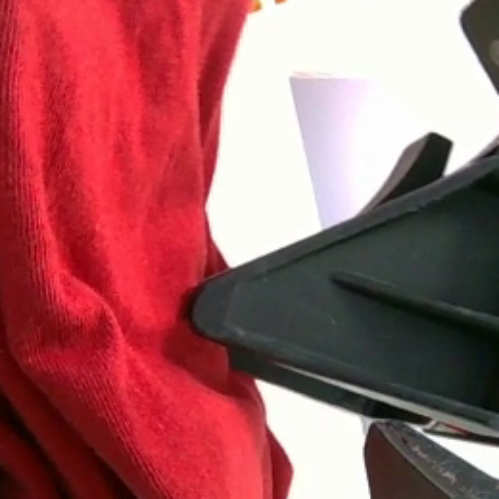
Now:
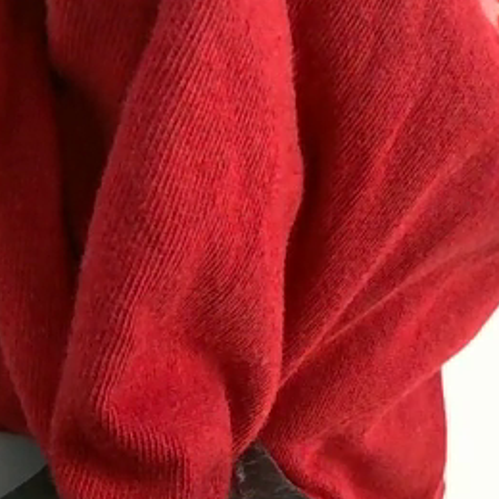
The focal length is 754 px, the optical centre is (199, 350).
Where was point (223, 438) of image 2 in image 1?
moved
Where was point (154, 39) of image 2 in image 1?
moved
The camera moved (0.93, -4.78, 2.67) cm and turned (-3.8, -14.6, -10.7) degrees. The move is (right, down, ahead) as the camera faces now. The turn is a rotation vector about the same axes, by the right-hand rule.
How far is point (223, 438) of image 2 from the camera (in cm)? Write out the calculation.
Match in image 1: it moved, so can't triangulate
Depth ≈ 9.4 cm
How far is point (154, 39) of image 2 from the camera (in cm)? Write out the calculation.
Match in image 1: it moved, so can't triangulate
Depth ≈ 8.3 cm
